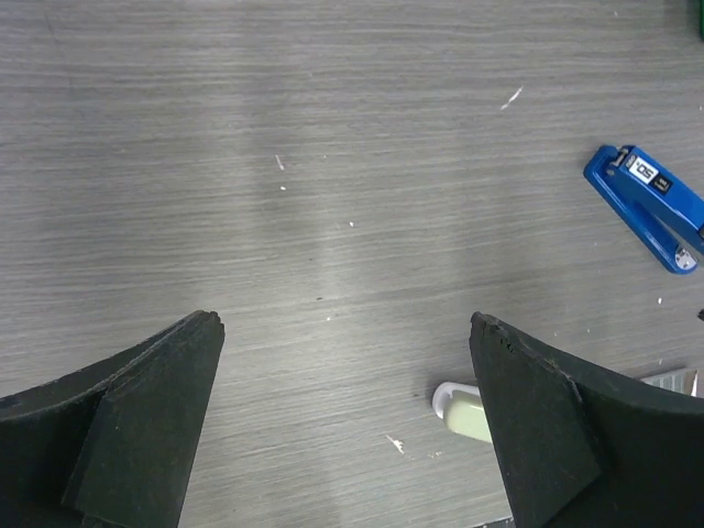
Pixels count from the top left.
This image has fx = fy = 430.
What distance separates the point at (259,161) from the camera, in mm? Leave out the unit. 296
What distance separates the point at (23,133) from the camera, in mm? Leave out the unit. 261
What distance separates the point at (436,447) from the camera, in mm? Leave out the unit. 367
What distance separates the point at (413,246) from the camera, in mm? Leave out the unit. 332
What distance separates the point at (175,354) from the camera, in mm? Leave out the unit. 111
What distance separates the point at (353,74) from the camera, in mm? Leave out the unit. 301
